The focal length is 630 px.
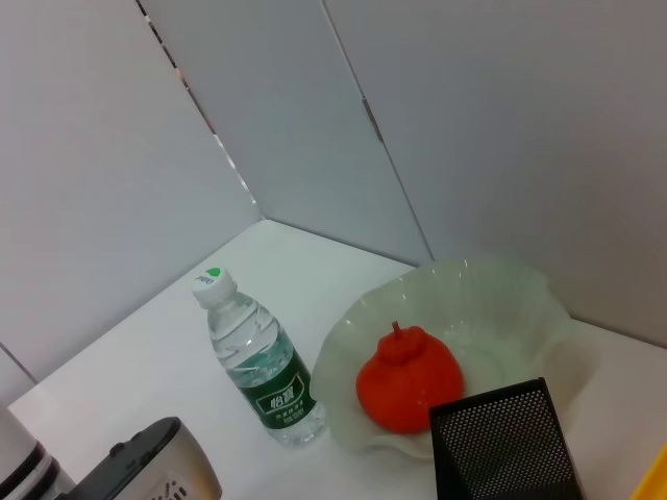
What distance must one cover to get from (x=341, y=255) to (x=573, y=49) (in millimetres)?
459

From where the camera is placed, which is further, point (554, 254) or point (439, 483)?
point (554, 254)

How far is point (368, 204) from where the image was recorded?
0.708m

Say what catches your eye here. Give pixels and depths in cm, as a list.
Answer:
- orange (409, 378): 49.6 cm
- bottle (257, 357): 51.3 cm
- pale fruit plate (520, 302): 53.3 cm

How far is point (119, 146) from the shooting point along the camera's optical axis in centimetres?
85.8

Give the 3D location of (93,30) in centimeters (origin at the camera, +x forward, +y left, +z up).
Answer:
(80.8, 31.3, 28.0)

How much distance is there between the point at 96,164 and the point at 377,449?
21.97 inches

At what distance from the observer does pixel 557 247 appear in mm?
507

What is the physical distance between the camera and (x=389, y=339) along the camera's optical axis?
506mm

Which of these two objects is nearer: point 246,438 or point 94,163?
point 246,438

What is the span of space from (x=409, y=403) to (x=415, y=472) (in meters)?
0.051

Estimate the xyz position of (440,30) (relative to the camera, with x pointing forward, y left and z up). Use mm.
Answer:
(457, -72, 159)

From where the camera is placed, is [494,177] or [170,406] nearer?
[494,177]

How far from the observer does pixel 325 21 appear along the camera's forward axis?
0.555m

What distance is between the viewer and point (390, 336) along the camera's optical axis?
1.668ft

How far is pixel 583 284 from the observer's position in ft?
1.679

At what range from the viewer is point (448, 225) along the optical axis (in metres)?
0.608

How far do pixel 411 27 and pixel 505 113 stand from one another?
0.097 m
